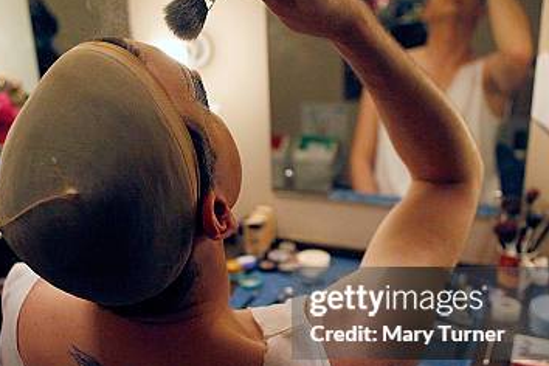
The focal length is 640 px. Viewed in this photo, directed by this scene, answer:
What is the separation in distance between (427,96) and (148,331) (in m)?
0.44

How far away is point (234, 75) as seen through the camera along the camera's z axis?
1.93 meters

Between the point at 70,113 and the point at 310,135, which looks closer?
the point at 70,113

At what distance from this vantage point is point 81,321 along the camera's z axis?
75cm

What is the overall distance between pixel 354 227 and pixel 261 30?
64cm

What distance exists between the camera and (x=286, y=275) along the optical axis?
1.86 m

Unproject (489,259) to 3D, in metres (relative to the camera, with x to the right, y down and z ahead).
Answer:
(0.58, 0.21, 1.80)

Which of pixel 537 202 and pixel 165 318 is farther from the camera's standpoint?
pixel 537 202

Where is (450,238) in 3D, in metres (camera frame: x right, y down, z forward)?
(0.22, 0.07, 0.81)

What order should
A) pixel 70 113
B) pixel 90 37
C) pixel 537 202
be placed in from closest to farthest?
pixel 70 113
pixel 90 37
pixel 537 202

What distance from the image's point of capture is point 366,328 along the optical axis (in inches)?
29.4

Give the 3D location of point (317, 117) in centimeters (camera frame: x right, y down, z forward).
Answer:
(12, -19, 186)

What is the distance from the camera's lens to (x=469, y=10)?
160 centimetres

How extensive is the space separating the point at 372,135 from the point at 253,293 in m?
0.55

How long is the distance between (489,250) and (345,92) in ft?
1.92

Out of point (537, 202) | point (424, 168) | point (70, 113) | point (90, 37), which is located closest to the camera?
point (70, 113)

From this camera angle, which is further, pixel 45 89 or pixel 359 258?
pixel 359 258

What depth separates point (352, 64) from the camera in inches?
32.0

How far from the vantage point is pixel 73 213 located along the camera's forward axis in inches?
22.3

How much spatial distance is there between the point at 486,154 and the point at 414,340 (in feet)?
3.37

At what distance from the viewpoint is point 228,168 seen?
2.27 feet

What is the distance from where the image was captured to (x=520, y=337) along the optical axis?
1497 mm

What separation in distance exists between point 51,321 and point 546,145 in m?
1.34
